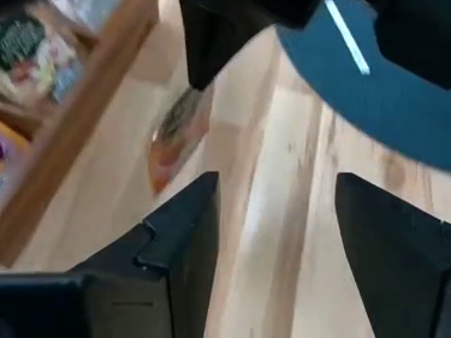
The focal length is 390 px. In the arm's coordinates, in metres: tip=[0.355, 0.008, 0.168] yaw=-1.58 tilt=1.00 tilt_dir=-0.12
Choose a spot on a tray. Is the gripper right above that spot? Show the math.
Tray: pixel (79, 99)
Where the gripper would land: (224, 314)
Gap right in the image ≈ -0.105 m
Gap up in the image ≈ 0.117 m
Image right, in the arm's axes = (cos(yaw), sin(yaw)) = (cos(-1.58), sin(-1.58)) = (-0.009, -1.000)
Image up, in the arm's axes = (-sin(yaw), cos(yaw)) = (1.000, -0.009)
Move = gap right × image right + gap up × image up = -0.105 × (-0.009, -1.000) + 0.117 × (1.000, -0.009) = (0.118, 0.104) m
Target = tip + move = (0.355, 0.008) + (0.118, 0.104) = (0.473, 0.112) m
Length of the move = √(0.118² + 0.104²) = 0.157 m
Lined up (within 0.02 m)? 0.157 ≥ 0.02, so no
